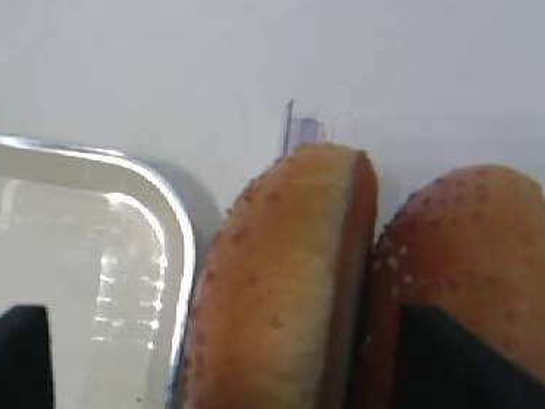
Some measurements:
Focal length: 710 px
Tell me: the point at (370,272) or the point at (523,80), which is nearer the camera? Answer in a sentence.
Of the point at (370,272) and the point at (523,80), nearest the camera position is the point at (370,272).
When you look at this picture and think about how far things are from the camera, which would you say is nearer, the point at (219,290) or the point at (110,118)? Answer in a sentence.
Of the point at (219,290) and the point at (110,118), nearest the camera position is the point at (219,290).
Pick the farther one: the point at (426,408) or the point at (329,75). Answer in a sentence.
Between the point at (426,408) and the point at (329,75), the object deeper in the scene is the point at (329,75).
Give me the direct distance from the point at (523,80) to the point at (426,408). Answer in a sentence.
Measured in 3D, the distance from the point at (523,80) to the point at (426,408) is 0.148 meters.
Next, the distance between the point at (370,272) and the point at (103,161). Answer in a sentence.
The actual distance between the point at (370,272) and the point at (103,161) is close to 0.086 meters.
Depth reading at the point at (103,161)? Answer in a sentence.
In this image, the depth of the point at (103,161) is roughly 0.202 meters.
